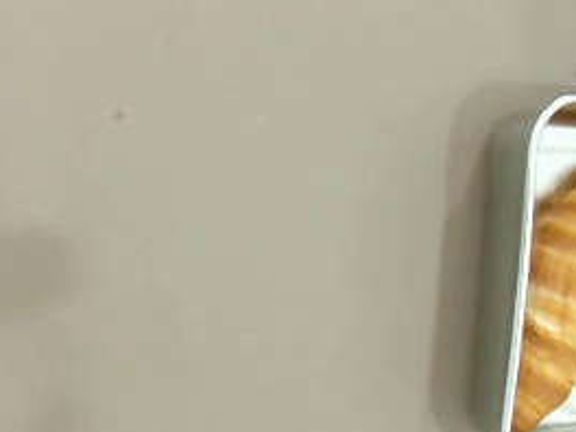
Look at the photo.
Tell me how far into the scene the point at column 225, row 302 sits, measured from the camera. Looks like 371 millimetres.
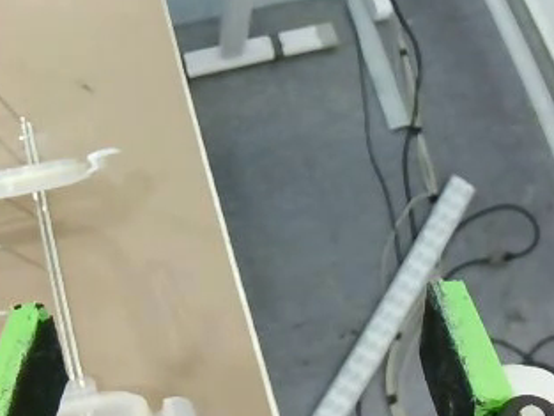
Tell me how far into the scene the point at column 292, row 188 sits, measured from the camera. Looks like 1395 millimetres.
